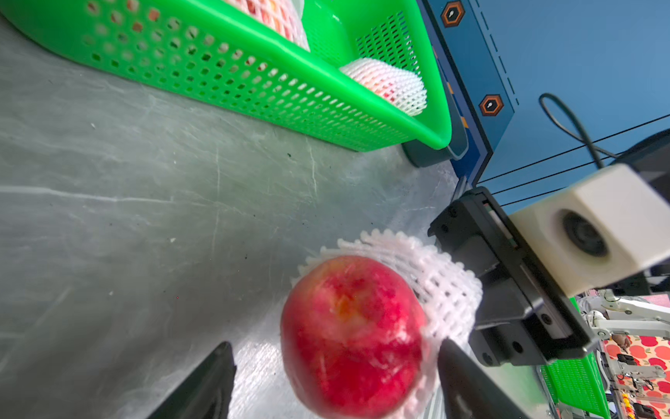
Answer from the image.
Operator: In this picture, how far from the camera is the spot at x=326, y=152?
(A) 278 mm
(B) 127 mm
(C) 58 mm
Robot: A
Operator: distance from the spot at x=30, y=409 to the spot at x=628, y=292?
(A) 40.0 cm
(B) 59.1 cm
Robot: A
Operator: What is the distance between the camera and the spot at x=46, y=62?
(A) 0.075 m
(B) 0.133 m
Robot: B
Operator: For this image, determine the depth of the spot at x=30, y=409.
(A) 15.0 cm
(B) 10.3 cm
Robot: B
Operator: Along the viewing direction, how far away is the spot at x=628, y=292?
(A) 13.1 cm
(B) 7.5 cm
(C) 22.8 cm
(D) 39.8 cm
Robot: C
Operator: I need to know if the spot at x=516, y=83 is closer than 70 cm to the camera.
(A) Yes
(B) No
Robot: A
